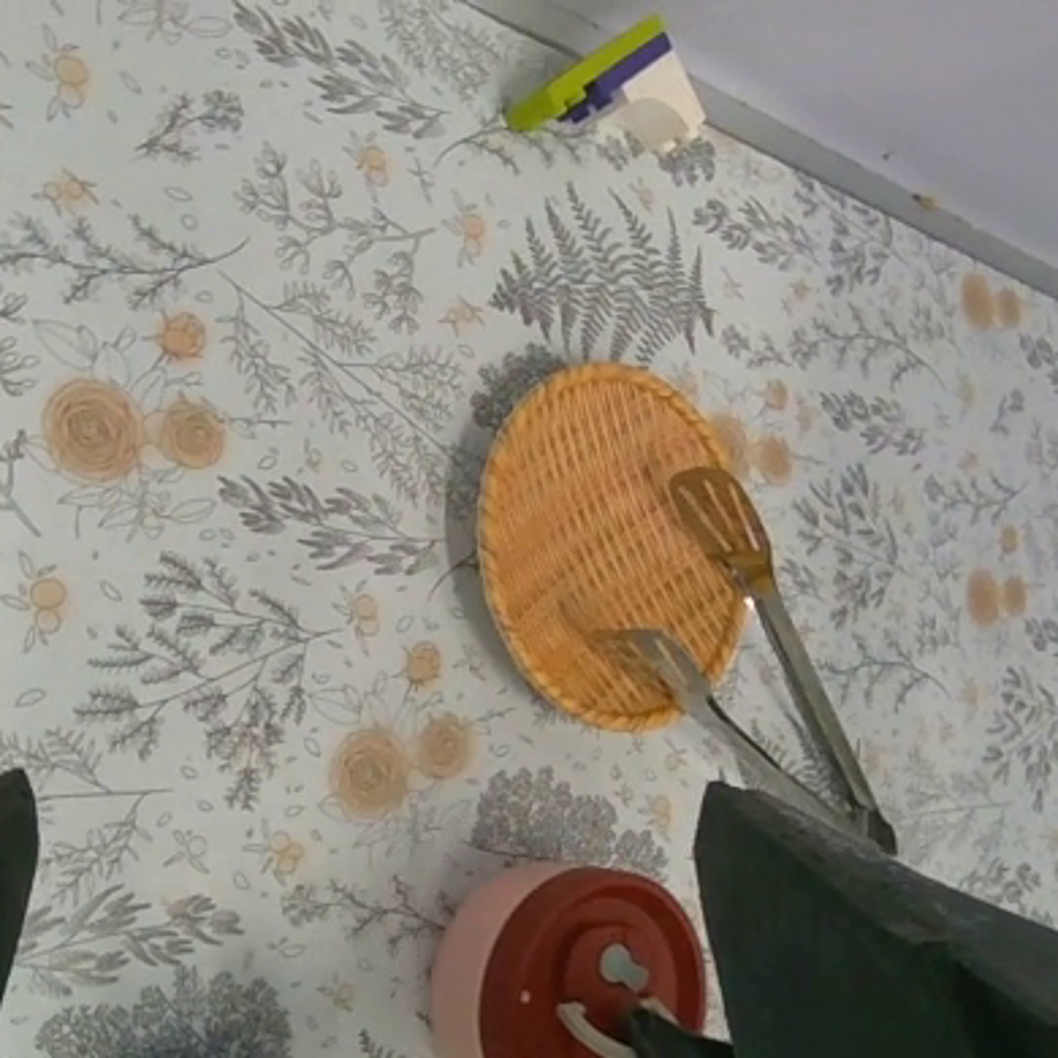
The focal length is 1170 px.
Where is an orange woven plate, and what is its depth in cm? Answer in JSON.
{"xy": [595, 562], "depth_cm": 57.2}
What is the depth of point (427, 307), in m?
0.534
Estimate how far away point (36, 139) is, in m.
0.438
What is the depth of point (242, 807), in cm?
47.2
